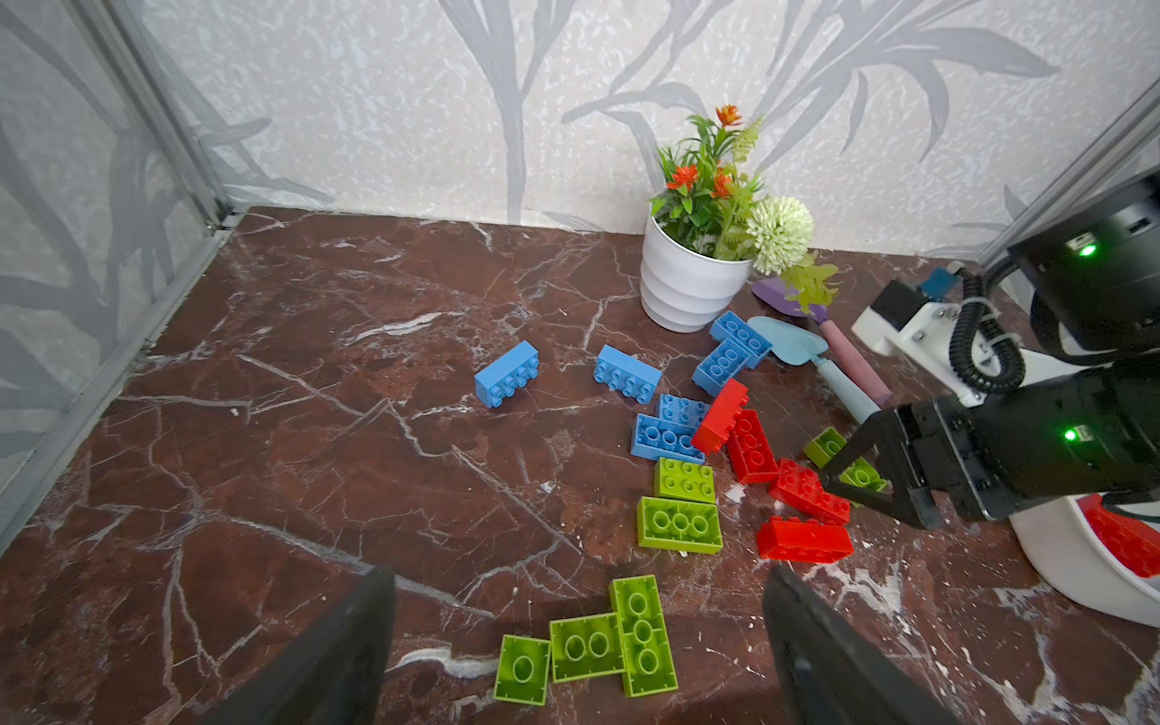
Calling sorted(objects, key=lambda o: o.y) on pixel coordinates with y pointing down, which is first, the blue shovel @ (799, 345) or the lime green lego @ (683, 479)?

The blue shovel

Pulled directly away from the camera, would the blue shovel @ (799, 345) lead the way ahead of the green brick @ (650, 675)?

Yes

A helper must lay a rope straight from the camera to one object. Which requires the longest rope, the green brick @ (650, 675) or the blue shovel @ (799, 345)?

The blue shovel

